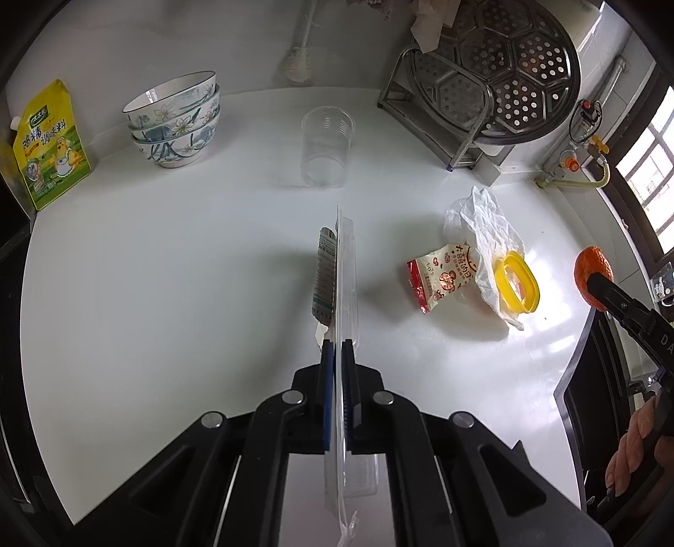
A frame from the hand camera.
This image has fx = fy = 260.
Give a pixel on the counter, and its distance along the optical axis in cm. (169,274), 20cm
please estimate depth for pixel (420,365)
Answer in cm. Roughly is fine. approximately 21cm
